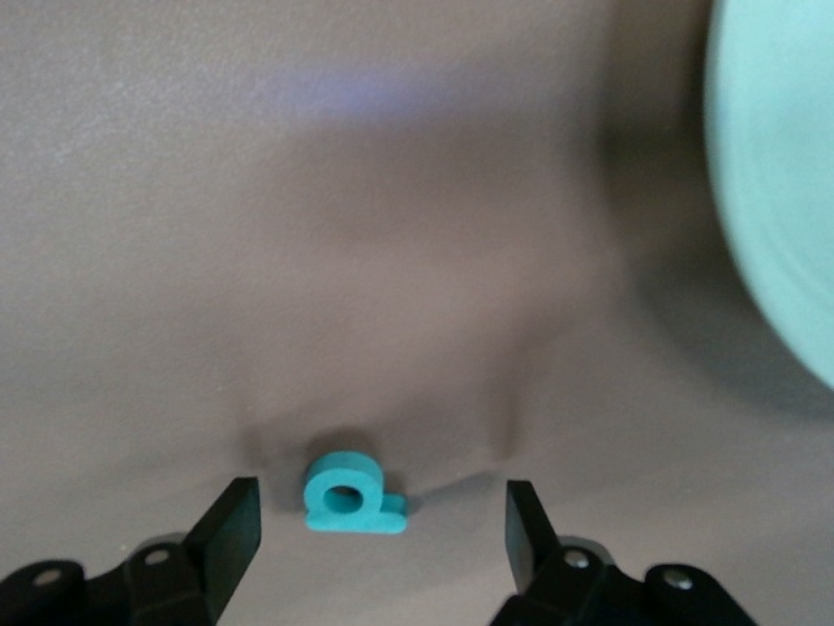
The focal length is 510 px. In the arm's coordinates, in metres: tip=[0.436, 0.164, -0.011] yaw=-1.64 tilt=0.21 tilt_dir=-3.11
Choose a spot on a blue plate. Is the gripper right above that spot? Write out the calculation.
Blue plate: at (772, 46)
Going straight down, the gripper lands at: (386, 498)
Gap right in the picture ≈ 0.090 m
Gap up in the picture ≈ 0.130 m
Picture right, in the arm's axes = (cos(yaw), sin(yaw)) = (cos(-1.64), sin(-1.64)) = (-0.069, -0.998)
Picture up, in the arm's axes = (-sin(yaw), cos(yaw)) = (0.998, -0.069)
Move = gap right × picture right + gap up × picture up = 0.090 × (-0.069, -0.998) + 0.130 × (0.998, -0.069) = (0.124, -0.099) m
New position = tip + move = (0.436, 0.164) + (0.124, -0.099) = (0.560, 0.065) m
Distance to move = √(0.124² + (-0.099)²) = 0.159 m
Lined up (within 0.02 m)? 0.159 ≥ 0.02, so no
